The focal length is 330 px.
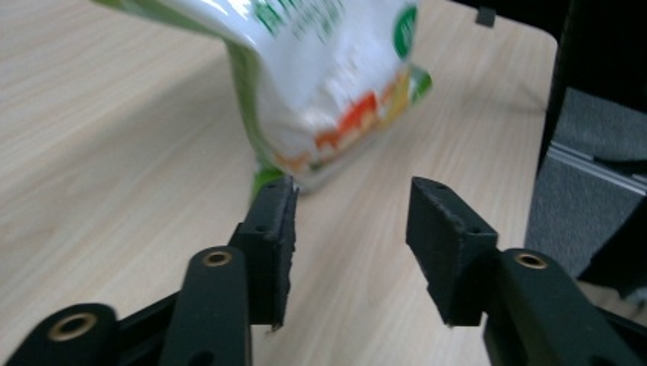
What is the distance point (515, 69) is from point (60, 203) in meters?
0.39

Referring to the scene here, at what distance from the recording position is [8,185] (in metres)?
0.19

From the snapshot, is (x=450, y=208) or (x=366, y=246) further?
(x=366, y=246)

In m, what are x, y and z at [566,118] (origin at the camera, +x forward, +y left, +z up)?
(1.306, -0.967, 0.259)

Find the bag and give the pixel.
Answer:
(328,84)

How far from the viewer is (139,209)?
193 mm

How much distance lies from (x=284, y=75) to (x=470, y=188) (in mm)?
154

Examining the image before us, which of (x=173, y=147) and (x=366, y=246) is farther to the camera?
(x=173, y=147)

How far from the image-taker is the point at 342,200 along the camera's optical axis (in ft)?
0.69

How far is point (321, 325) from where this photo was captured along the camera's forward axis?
0.16 m

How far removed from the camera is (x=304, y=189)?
8.21 inches

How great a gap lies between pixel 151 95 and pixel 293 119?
0.16m

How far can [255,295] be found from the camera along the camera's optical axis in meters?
0.08

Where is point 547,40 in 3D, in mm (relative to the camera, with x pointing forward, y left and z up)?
(371, -252, 162)

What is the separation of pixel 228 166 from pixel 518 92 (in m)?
0.27

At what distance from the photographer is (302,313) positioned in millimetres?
166

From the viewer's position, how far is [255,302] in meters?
0.08
